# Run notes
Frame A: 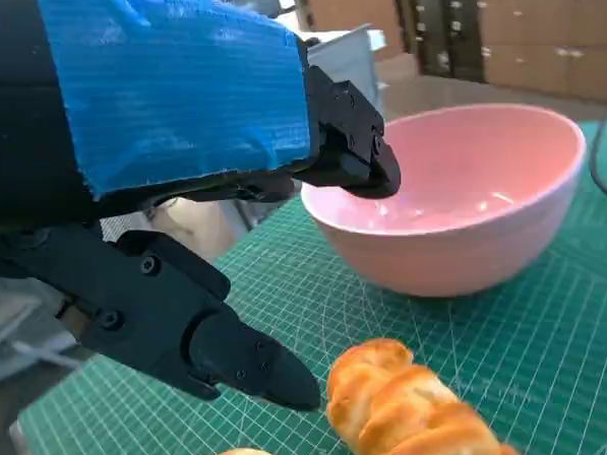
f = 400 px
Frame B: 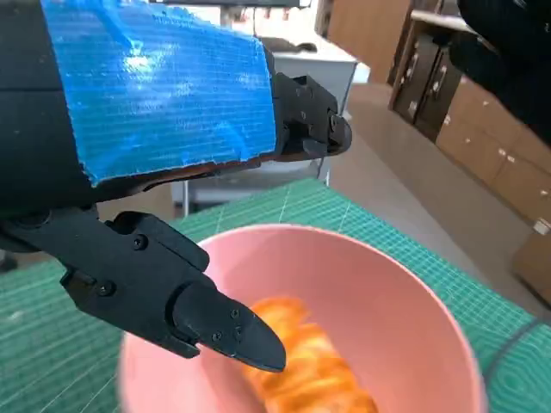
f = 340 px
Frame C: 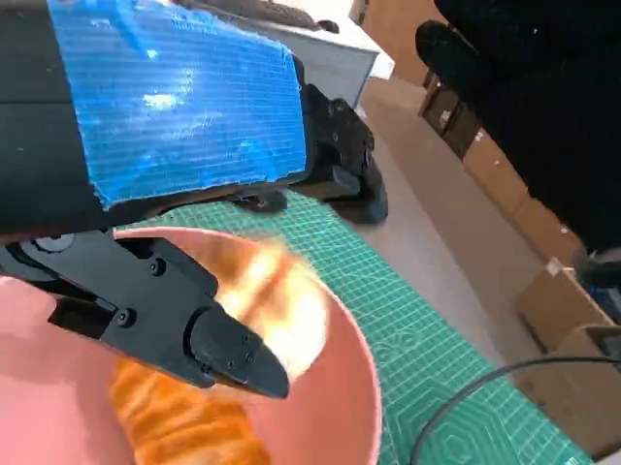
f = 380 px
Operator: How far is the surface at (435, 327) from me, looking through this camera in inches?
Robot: 14.5
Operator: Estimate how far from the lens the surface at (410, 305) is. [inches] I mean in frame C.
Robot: 15.1
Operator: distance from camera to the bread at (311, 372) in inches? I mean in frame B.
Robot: 8.2
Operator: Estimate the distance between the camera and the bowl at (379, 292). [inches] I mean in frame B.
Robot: 10.0
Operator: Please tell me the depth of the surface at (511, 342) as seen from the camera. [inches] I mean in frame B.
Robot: 12.5
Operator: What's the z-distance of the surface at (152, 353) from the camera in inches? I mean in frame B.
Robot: 7.6
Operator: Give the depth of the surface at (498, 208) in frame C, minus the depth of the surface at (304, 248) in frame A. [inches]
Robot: 70.8
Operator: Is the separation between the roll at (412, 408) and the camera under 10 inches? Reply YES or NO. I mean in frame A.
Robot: YES
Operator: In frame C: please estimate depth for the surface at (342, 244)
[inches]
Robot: 17.2
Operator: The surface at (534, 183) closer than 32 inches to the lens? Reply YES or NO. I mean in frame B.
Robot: NO
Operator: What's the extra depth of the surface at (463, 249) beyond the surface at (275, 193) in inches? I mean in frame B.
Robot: 42.5
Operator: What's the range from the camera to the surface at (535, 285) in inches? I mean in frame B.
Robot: 56.3
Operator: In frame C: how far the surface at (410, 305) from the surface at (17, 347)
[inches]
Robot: 12.5
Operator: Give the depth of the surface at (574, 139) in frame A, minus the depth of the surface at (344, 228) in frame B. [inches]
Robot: -7.5
